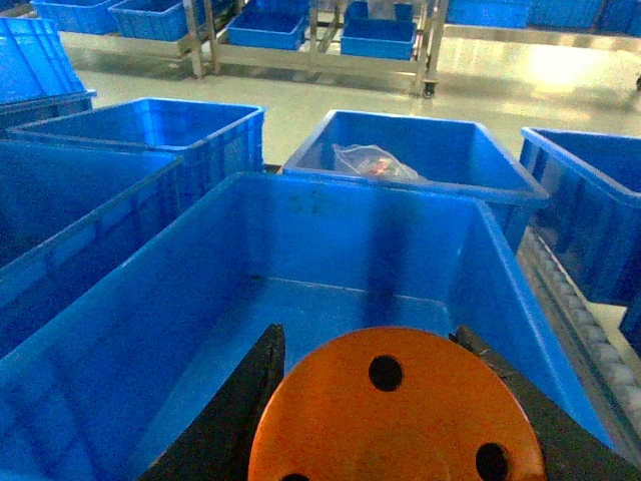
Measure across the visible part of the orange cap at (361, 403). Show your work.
Real size ≈ 4.4 cm
Opposite edges: (267, 403), (519, 403)
Apparent size = 519 − 267 = 252 px
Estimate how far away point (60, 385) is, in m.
0.26
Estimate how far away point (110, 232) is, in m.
0.42
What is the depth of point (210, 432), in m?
0.06
